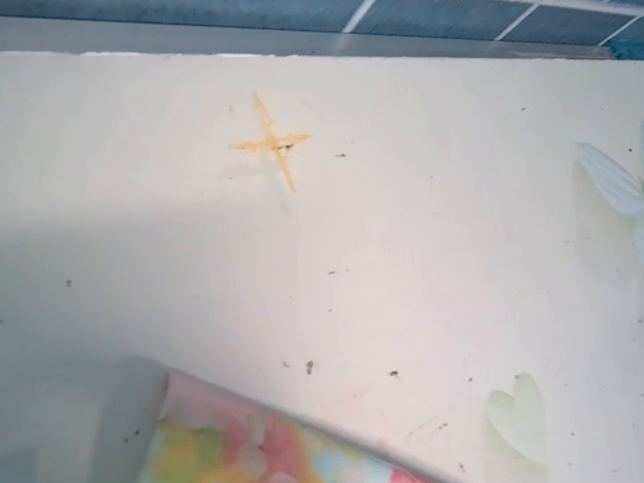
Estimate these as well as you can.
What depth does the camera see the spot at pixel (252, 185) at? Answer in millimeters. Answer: 157
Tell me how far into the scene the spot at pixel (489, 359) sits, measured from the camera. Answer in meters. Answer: 0.193
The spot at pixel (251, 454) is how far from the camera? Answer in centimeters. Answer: 11.5
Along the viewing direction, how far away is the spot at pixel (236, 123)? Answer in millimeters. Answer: 163
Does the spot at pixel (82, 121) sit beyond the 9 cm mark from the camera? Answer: yes
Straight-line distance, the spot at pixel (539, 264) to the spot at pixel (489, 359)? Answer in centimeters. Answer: 6.4
